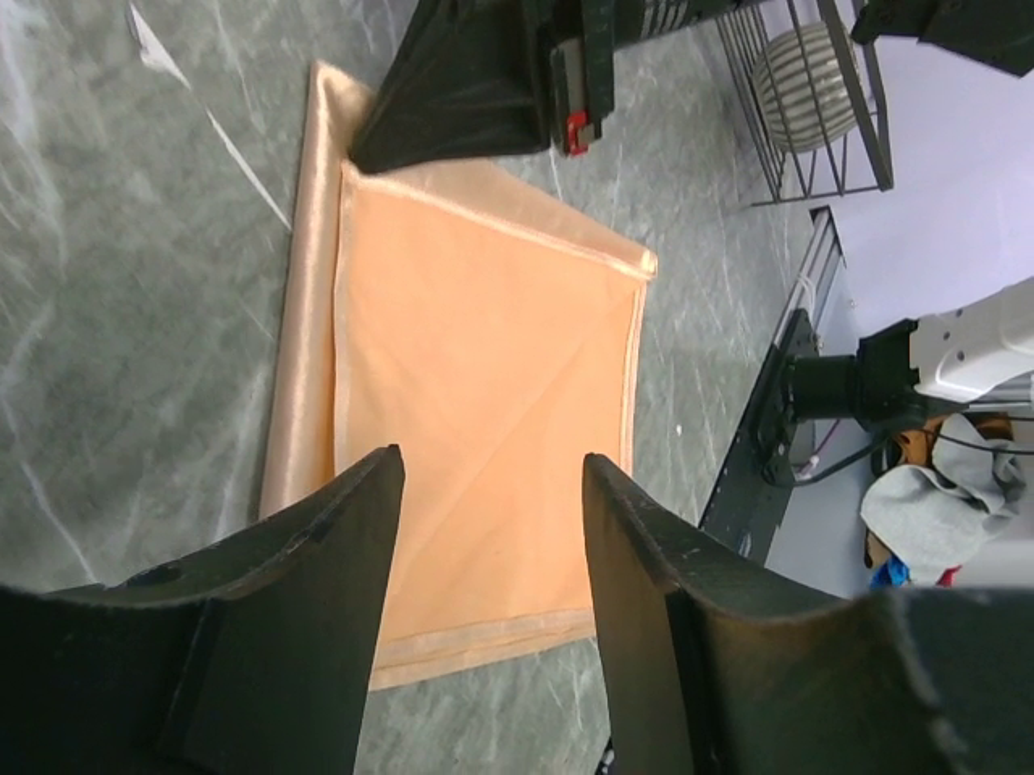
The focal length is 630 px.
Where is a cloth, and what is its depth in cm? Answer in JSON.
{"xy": [934, 515], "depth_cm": 84.2}
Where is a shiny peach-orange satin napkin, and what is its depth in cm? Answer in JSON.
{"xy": [461, 310], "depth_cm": 31.0}
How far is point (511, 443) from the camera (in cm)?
33.2
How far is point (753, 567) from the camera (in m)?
0.083
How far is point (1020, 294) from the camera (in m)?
0.440
